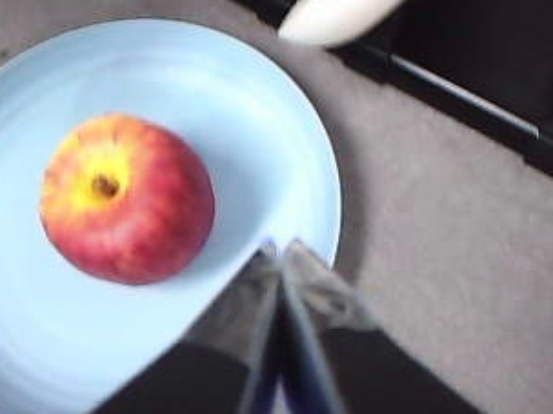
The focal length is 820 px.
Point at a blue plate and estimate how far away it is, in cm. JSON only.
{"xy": [31, 338], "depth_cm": 35.9}
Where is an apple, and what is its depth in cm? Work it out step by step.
Location: (128, 200)
Edges: (49, 162), (205, 240)
Size in the image = sqrt((205 - 49)**2 + (240 - 162)**2) = 174 px
Real size ~ 7.1 cm
Distance = focal length * real size / size in the image = 820 * 7.1 / 174 = 33.5 cm
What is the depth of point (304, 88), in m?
0.412
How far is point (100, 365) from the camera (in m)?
0.352
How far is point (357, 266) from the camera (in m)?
0.368
